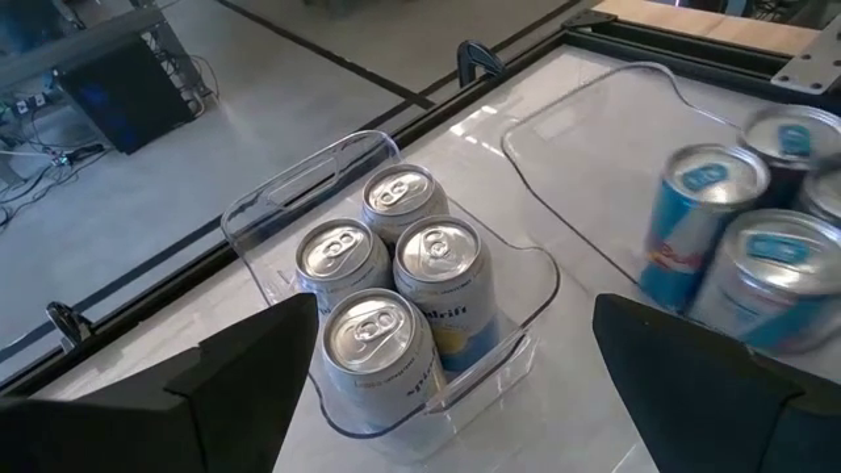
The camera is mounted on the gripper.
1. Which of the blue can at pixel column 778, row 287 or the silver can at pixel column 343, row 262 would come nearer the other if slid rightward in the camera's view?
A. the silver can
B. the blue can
A
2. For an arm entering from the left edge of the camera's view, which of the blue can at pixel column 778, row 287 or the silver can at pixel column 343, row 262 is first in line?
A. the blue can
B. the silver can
B
